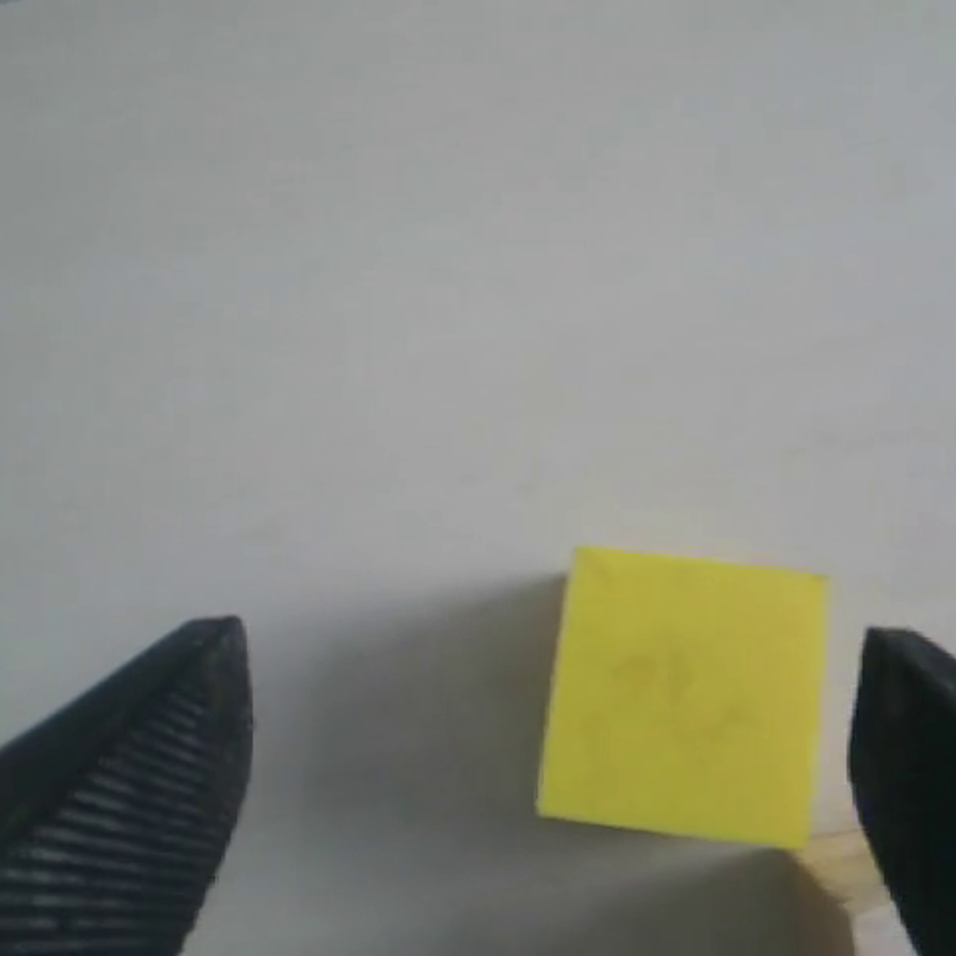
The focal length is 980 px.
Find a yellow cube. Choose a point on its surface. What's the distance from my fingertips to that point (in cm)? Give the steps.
Where the fingertips would meet: pixel (565, 694), depth ~ 12.0 cm
Yellow cube: pixel (690, 658), depth ~ 22.1 cm
Forward = object depth - fingertip depth = 22.1 - 12.0 = 10.1 cm
Right of the fingertips ~ 3.0 cm
Down from the fingertips ~ 1.9 cm
Distance = sqrt(forward**2 + right**2 + down**2) = sqrt(10.1**2 + 3.0**2 + 1.9**2) = 10.7 cm
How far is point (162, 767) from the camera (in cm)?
9.5
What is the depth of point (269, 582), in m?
0.291
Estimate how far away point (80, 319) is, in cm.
31.4
